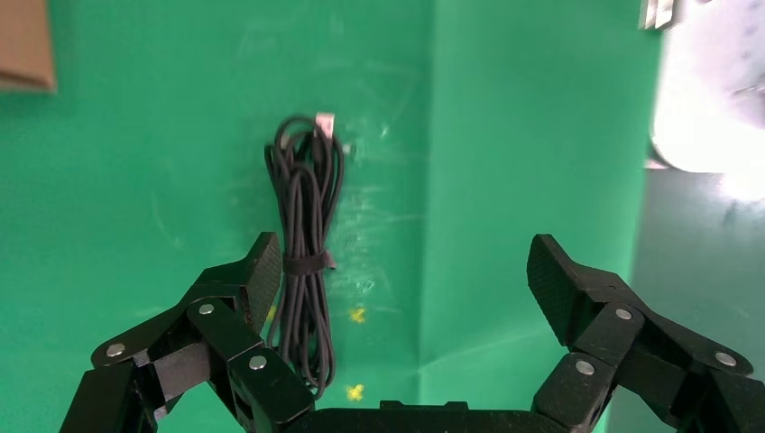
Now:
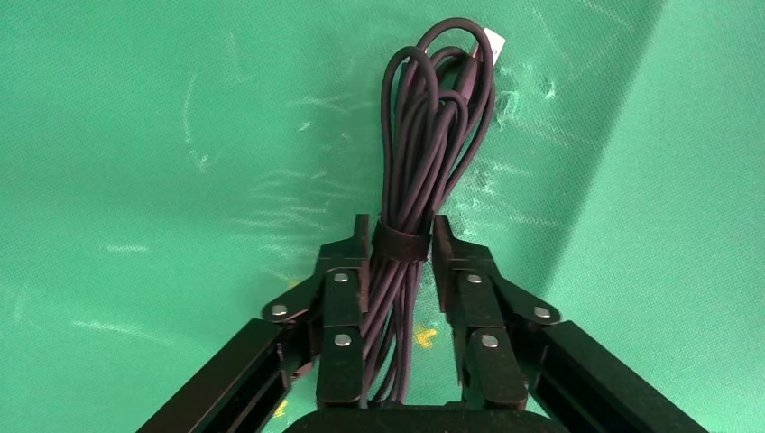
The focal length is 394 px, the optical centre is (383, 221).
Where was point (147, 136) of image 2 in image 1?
[137, 237]
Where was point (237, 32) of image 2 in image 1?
[173, 157]
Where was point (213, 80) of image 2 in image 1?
[167, 190]
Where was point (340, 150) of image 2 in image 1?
[260, 209]
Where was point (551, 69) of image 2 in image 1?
[379, 117]
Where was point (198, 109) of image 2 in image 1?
[164, 211]
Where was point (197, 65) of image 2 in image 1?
[154, 184]
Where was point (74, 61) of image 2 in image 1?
[80, 205]
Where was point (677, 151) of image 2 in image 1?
[482, 143]
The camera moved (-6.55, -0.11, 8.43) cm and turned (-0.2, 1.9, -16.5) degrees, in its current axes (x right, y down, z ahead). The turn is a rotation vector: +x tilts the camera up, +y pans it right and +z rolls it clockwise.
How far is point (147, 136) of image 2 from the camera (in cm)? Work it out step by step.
Same point in image 1: (137, 237)
Lens distortion: small
Without the rotation = (137, 237) rotated by (0.2, -1.9, 16.5) degrees = (125, 162)
Disparity in y = 162 - 136 = 26 px
Pixels from centre = 162 - 221 = -59 px
Depth = (focal length * move down - pixels from centre * move ahead) / disparity = (394 * (-0.11) - (-59) * 8.43) / 26 = (-43.34 - (-497.37)) / 26 = 454.03 / 26 = 17.5 cm
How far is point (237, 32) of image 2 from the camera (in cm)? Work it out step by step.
Same point in image 1: (173, 157)
Lens distortion: small
Without the rotation = (173, 157) rotated by (0.2, -1.9, 16.5) degrees = (184, 95)
Disparity in y = 95 - 32 = 63 px
Pixels from centre = 95 - 221 = -126 px
Depth = (focal length * move down - pixels from centre * move ahead) / disparity = (394 * (-0.11) - (-126) * 8.43) / 63 = (-43.34 - (-1062.18)) / 63 = 1018.84 / 63 = 16.2 cm
